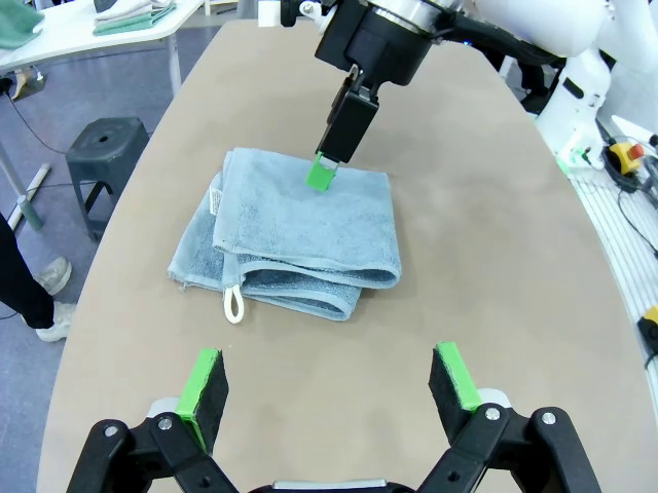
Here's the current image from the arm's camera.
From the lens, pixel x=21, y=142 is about 174.3 cm away.
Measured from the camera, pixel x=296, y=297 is 31.4 cm away.
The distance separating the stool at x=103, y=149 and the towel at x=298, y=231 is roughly 112.7 cm.
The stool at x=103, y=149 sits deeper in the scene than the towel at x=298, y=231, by 76.7 cm.
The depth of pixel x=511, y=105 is 59.7 cm.
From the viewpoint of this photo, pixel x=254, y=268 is 30.4 cm away.
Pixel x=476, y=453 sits 7.7 cm from the camera.
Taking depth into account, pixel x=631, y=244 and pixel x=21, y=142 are 296.2 cm apart.
